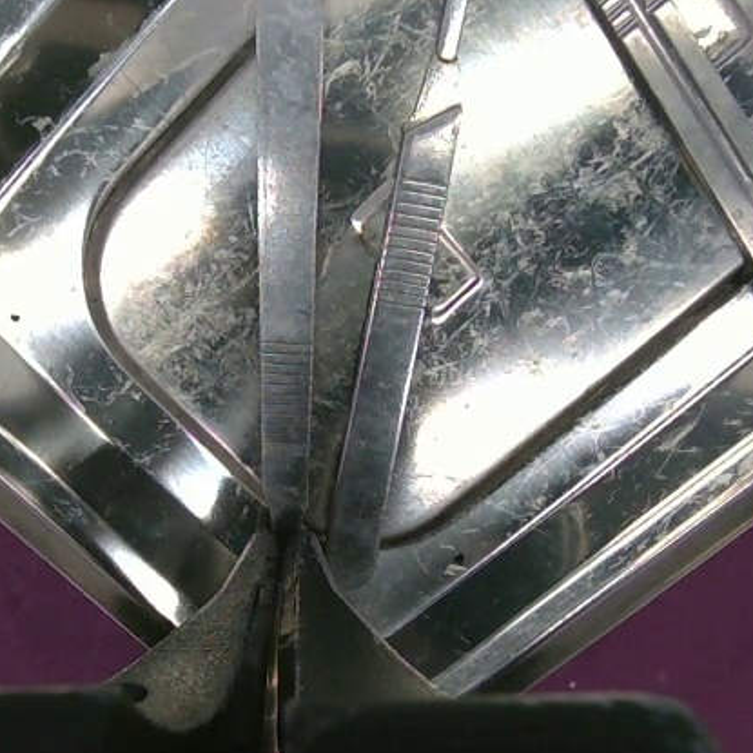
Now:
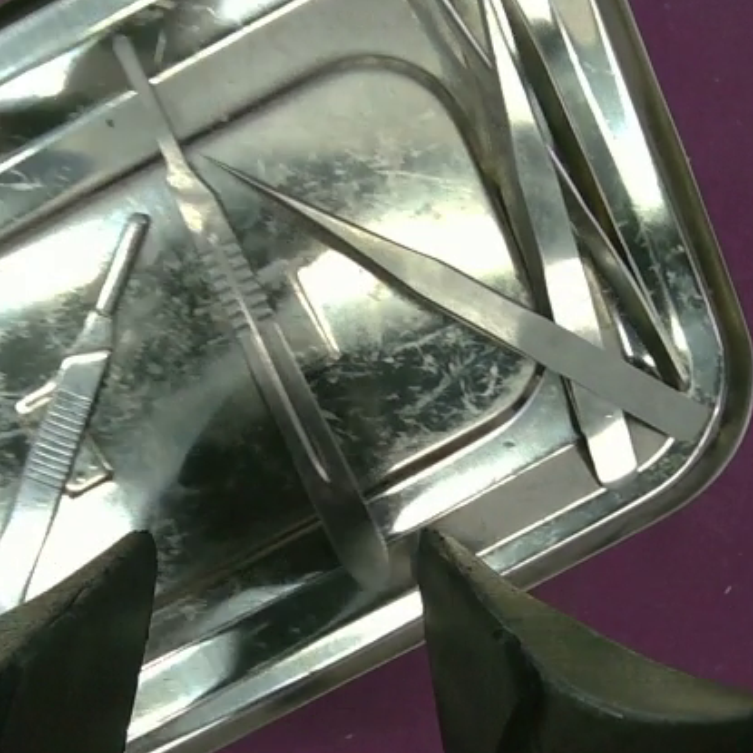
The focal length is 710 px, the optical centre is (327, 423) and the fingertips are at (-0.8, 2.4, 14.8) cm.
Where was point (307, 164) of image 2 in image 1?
out of view
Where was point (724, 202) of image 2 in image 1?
out of view
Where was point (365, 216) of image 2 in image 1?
out of view
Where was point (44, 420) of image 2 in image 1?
[389, 226]
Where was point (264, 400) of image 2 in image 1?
[665, 122]
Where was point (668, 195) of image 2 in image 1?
out of view
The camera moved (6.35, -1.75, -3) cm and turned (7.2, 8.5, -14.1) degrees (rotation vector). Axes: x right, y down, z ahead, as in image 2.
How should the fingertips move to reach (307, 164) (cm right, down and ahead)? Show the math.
Same point in image 1: out of view, so can't triangulate
Estimated depth ≈ 15.7 cm
Right of the camera = (x − centre x) × depth / focal length = (307 − 327) × 15.7 / 710 = -0.4 cm
Down from the camera = (y − centre y) × depth / focal length = (164 − 423) × 15.7 / 710 = -5.7 cm
From the fingertips = (right, down, depth) − fingertips = (-0.4, -5.7, 15.7) − (-0.8, 2.4, 14.8) = (0.4, -8.1, 0.9) cm
Between the fingers? no
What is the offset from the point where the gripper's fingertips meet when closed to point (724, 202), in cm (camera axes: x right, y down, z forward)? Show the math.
Same point in image 1: out of view, so can't triangulate
Estimated depth ≈ 16.7 cm
Right of the camera ≈ 9.5 cm
Down from the camera ≈ -5.3 cm
From the fingertips = (right, down, depth) − fingertips = (9.5, -5.3, 16.7) − (-0.8, 2.4, 14.8) = (10.3, -7.7, 1.9) cm
Between the fingers? no
